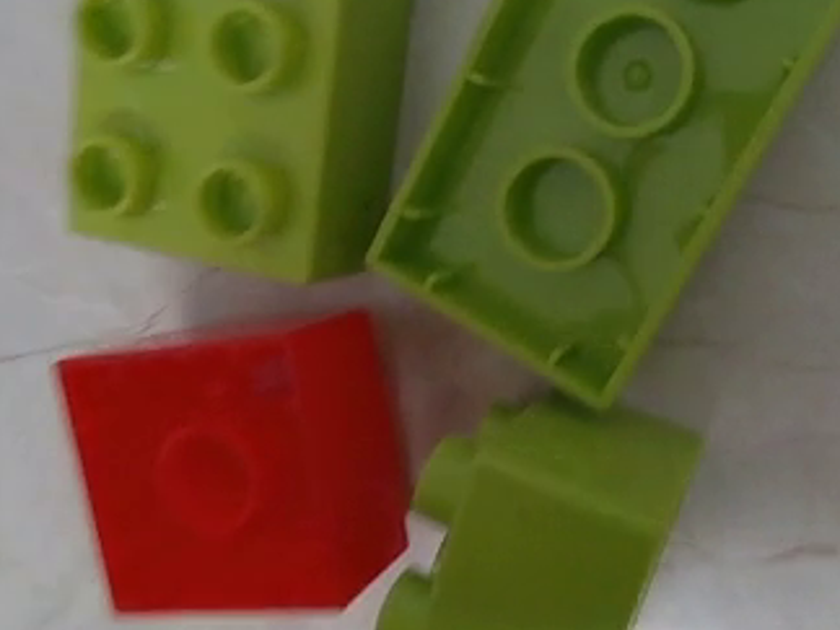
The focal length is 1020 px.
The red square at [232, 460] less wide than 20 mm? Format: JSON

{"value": false}

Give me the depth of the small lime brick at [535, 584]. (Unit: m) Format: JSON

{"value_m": 0.099}

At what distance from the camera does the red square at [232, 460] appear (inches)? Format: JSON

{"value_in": 4.5}

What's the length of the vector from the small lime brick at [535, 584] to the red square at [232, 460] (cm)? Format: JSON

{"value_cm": 4.0}

